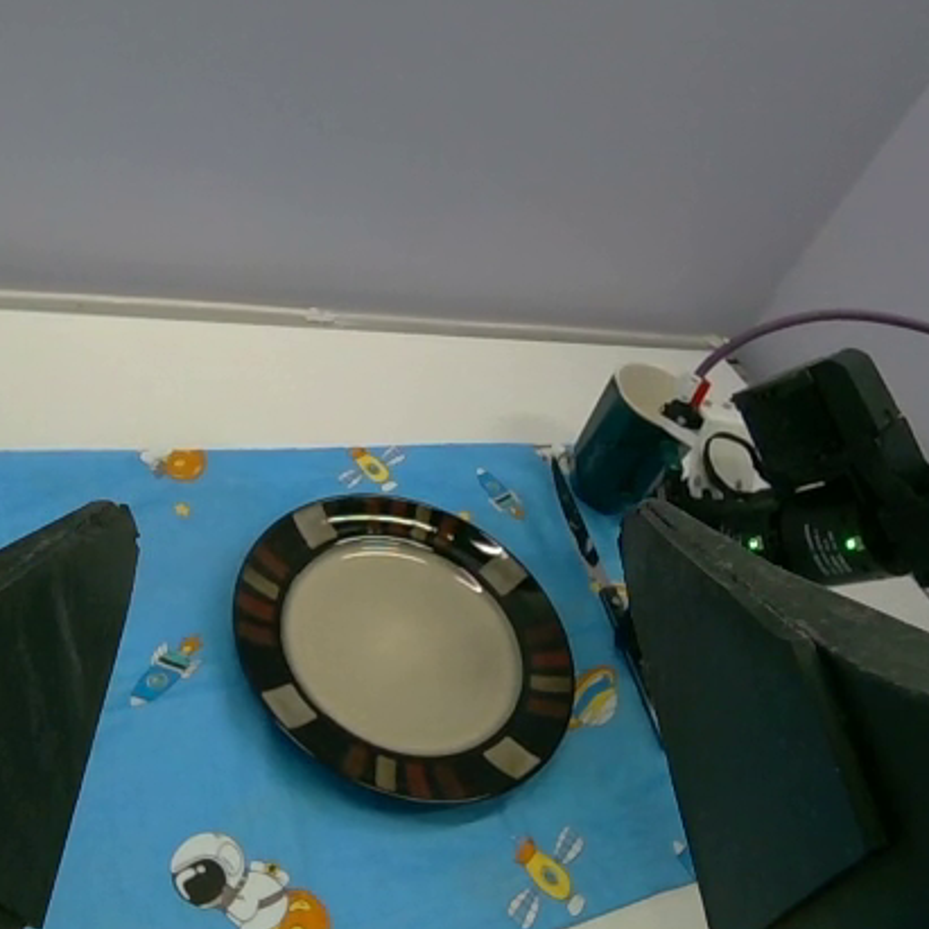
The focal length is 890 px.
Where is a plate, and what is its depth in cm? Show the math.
Position in the image: (403, 649)
Endpoints: (254, 548), (555, 748)
Size in pixels = sqrt((555 - 254)^2 + (748 - 548)^2) = 361 px
Real size: about 21.8 cm
Distance from the camera = focal length * real size / size in pixels = 890 * 21.8 / 361 = 53.7 cm
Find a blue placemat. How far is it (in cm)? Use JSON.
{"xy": [193, 774], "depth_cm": 45.6}
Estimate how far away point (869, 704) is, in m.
0.071
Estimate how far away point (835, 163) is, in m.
0.913
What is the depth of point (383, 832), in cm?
46.7
